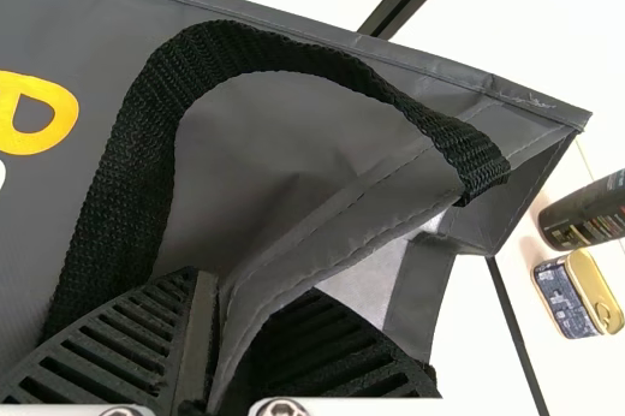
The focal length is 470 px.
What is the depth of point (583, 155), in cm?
71.4
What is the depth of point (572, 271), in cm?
51.7
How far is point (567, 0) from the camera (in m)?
0.434
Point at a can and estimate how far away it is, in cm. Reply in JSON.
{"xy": [579, 301], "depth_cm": 51.5}
